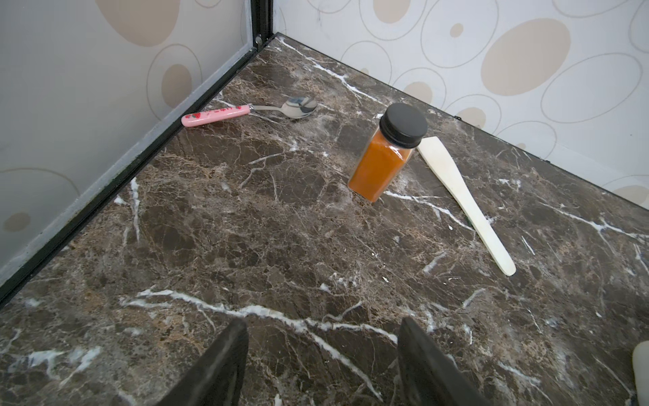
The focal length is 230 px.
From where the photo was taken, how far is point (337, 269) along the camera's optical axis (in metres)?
0.243

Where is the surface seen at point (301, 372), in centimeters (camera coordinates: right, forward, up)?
(-1.8, 19.6, -13.7)

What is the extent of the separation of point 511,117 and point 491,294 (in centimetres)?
32.9

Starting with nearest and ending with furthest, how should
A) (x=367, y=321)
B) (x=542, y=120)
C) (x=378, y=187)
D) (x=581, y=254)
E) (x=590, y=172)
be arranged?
(x=367, y=321), (x=378, y=187), (x=581, y=254), (x=542, y=120), (x=590, y=172)

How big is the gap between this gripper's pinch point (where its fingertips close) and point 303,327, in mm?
132

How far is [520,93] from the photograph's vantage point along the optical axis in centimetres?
38.9

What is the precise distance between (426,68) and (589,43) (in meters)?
0.209

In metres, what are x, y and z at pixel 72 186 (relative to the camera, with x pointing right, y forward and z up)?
(-0.274, 0.249, 0.016)

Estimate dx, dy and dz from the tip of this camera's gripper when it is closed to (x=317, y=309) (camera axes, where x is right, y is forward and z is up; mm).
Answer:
(-4, 126, -48)

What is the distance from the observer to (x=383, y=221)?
0.927ft

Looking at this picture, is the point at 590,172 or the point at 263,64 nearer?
the point at 263,64

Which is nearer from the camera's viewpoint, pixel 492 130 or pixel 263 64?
pixel 263 64

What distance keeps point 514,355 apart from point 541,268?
12.7 centimetres

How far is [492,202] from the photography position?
0.337 meters

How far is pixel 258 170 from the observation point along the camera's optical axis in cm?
27.8

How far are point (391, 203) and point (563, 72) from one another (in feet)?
1.133

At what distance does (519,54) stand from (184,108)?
52.6cm

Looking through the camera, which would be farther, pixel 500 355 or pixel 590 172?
pixel 590 172

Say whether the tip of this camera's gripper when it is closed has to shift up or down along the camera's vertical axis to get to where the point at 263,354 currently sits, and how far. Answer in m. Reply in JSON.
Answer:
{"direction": "down", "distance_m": 0.073}

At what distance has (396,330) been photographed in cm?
22.7

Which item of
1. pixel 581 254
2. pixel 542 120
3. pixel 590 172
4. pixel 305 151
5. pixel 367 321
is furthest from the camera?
pixel 590 172

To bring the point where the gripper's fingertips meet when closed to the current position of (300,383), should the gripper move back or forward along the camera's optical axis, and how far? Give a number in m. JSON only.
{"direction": "forward", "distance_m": 0.097}

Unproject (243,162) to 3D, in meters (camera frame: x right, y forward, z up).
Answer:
(-0.096, 0.278, 0.045)

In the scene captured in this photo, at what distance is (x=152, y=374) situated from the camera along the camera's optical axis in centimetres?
17.6

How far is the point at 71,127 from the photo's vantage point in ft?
0.748

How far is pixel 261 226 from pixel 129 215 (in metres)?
0.126

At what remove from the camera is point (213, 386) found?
0.220 feet
